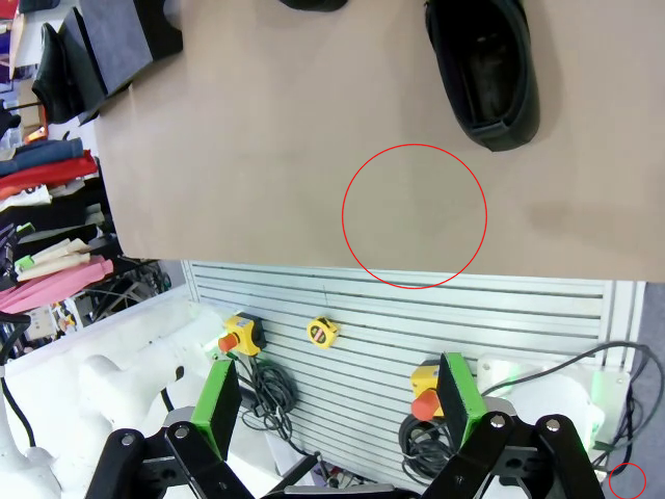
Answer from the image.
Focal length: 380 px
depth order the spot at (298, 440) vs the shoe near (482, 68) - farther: The spot at (298, 440).
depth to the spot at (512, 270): 35 centimeters.
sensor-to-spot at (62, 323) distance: 282 centimeters.
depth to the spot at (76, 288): 154 centimeters.
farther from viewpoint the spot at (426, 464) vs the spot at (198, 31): The spot at (426, 464).
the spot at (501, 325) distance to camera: 51 centimeters.
